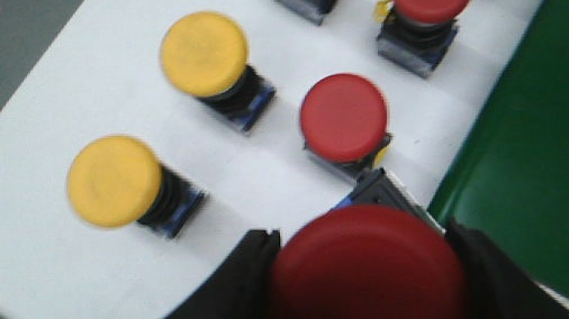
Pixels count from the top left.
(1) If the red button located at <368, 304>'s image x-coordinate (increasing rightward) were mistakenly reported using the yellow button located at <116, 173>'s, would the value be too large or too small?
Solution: too small
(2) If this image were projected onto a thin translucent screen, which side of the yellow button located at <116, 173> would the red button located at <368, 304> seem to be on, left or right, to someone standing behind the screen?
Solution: left
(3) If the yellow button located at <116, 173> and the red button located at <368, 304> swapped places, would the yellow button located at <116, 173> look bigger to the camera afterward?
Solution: yes
